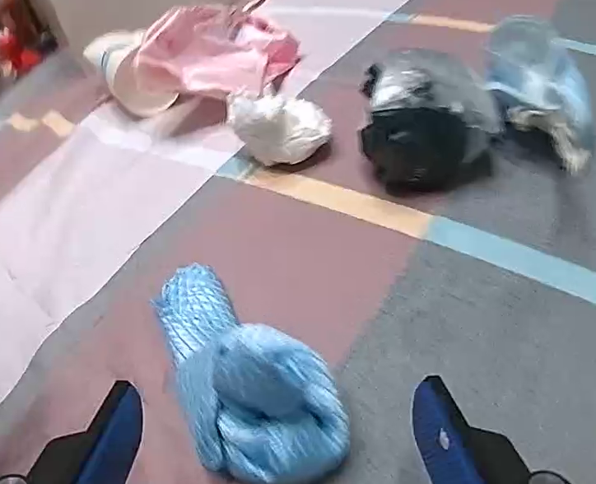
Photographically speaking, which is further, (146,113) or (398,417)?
(146,113)

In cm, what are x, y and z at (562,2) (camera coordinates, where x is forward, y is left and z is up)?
(35.8, -22.7, 20.7)

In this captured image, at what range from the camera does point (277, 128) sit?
24.5cm

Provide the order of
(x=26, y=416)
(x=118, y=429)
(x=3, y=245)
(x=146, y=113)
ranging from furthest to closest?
(x=146, y=113)
(x=3, y=245)
(x=26, y=416)
(x=118, y=429)

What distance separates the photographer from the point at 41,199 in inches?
11.99

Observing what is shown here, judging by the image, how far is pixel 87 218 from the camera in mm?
276

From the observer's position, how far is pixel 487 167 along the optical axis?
0.233 m

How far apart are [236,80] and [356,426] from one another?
0.742ft

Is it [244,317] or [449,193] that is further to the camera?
[449,193]

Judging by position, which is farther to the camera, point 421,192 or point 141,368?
point 421,192

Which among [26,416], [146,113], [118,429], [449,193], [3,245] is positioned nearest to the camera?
[118,429]

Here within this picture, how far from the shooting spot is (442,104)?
202 mm

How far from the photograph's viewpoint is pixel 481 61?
305 millimetres

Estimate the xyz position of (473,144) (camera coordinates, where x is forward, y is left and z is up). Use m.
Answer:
(0.211, -0.077, 0.043)

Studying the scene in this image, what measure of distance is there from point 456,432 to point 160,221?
0.660 feet

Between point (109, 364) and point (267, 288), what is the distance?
0.245ft

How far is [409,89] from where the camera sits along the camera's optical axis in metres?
0.202

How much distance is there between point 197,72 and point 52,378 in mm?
199

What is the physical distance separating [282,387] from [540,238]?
0.131m

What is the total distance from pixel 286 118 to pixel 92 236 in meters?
0.123

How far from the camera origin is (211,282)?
7.88 inches

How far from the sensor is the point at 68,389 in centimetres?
19.4

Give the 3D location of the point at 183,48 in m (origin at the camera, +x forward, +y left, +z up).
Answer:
(0.298, 0.071, 0.122)
